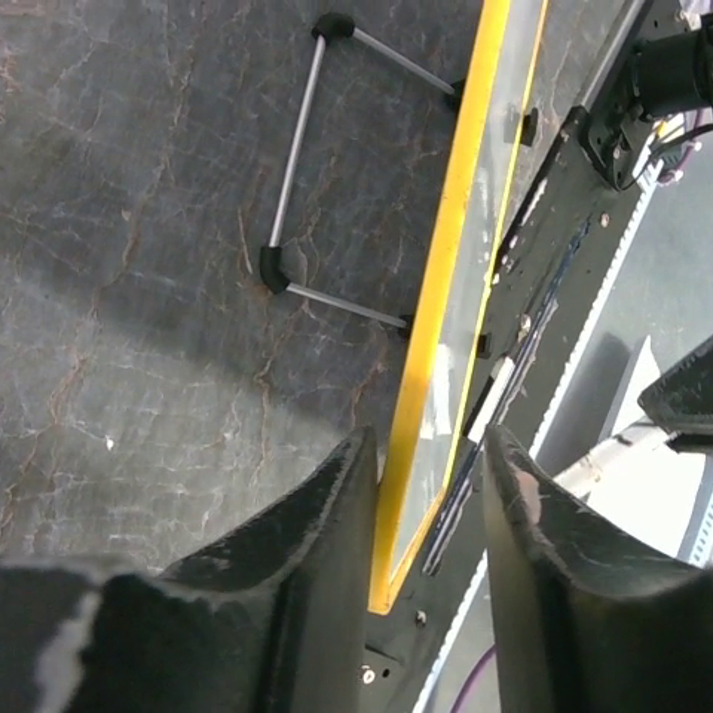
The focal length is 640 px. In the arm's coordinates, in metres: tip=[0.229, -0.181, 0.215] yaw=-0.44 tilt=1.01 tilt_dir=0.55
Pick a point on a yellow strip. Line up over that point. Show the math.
Yellow strip: pixel (489, 37)
Where the gripper would land: (144, 366)
Error right in the picture ~ 0.019 m
Error up in the picture ~ 0.094 m
Picture right, in the arm's axes = (cos(yaw), sin(yaw)) = (cos(-0.44), sin(-0.44)) = (0.905, -0.426)
Picture up, in the arm's axes = (-sin(yaw), cos(yaw)) = (0.426, 0.905)
Move = error right * picture right + error up * picture up = 0.019 * (0.905, -0.426) + 0.094 * (0.426, 0.905) = (0.057, 0.077) m
Goal = tip + move = (0.229, -0.181) + (0.057, 0.077) = (0.286, -0.104) m
Distance to move = sqrt(0.057**2 + 0.077**2) = 0.096 m
Lined up before the move (within 0.02 m)? 0.096 >= 0.02, so no
